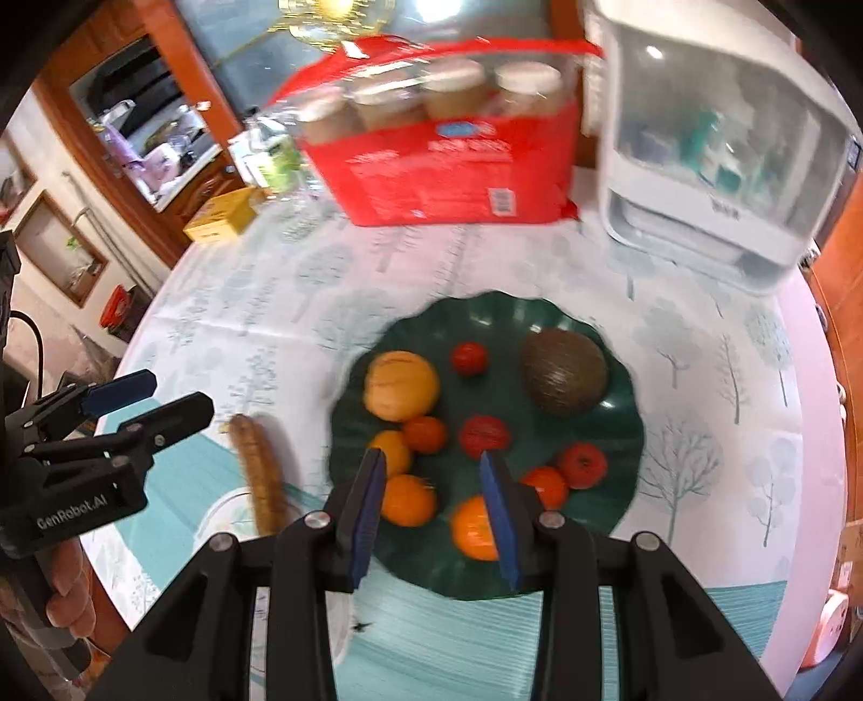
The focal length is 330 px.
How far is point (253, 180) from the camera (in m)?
0.502
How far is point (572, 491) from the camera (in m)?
0.208
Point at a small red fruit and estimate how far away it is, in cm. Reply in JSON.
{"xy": [582, 463], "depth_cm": 19.8}
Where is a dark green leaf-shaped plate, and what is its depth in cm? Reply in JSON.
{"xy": [424, 556], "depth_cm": 21.0}
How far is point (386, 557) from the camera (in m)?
0.206
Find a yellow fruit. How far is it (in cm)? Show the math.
Location: (403, 385)
Endpoints: (365, 383), (439, 390)
Apparent span = √((439 − 365)² + (390 − 383)²) = 74 px
True span ≈ 5.4 cm
Depth = focal length × true span ÷ apparent span = 330 × 5.4 ÷ 74 = 24.1 cm
